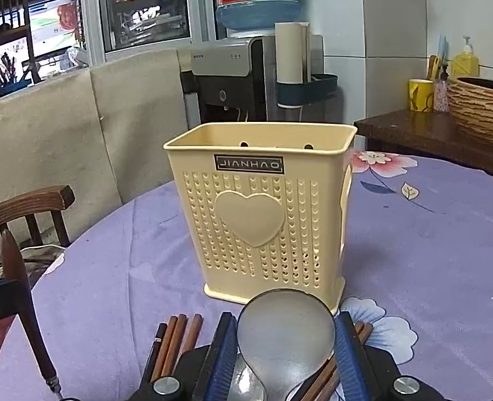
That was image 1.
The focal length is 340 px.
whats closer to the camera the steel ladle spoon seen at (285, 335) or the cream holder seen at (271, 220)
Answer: The steel ladle spoon
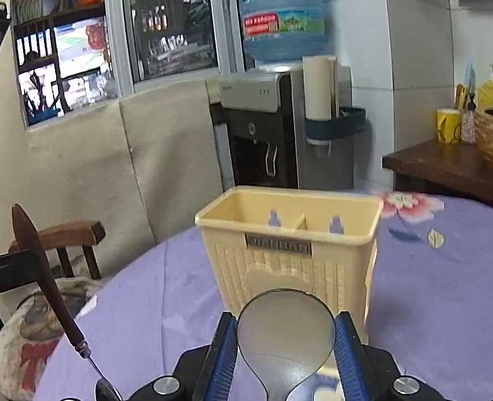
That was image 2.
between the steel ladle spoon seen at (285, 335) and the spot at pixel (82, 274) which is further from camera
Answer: The spot at pixel (82, 274)
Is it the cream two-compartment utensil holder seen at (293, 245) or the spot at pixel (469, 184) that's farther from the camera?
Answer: The spot at pixel (469, 184)
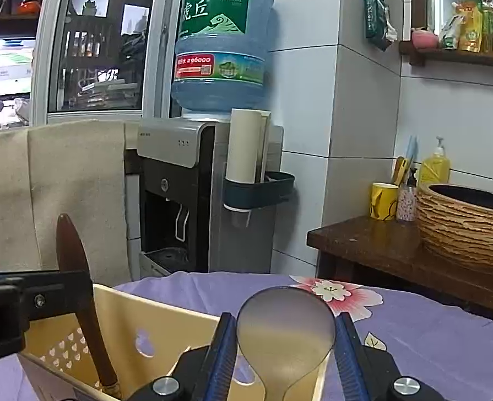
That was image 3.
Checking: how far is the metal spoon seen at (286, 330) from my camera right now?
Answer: 11.6 cm
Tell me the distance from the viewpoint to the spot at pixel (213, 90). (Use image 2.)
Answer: 111.6 cm
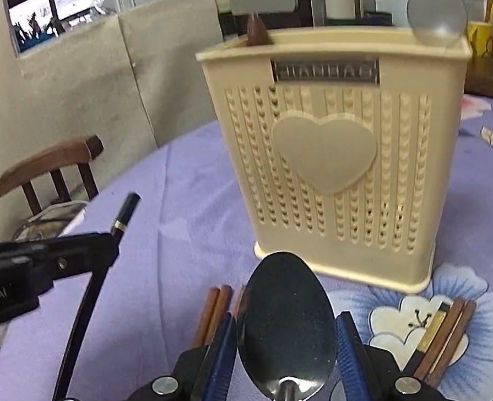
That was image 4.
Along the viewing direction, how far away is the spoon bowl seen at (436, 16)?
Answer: 14.9 cm
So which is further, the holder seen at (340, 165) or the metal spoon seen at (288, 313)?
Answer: The holder
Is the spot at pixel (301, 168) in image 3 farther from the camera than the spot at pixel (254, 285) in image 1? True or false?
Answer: True
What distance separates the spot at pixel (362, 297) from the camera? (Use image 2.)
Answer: 23.7 cm
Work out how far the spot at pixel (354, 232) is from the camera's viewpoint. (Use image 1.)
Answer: 39.5 cm
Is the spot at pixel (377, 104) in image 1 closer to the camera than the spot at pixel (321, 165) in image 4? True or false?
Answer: False
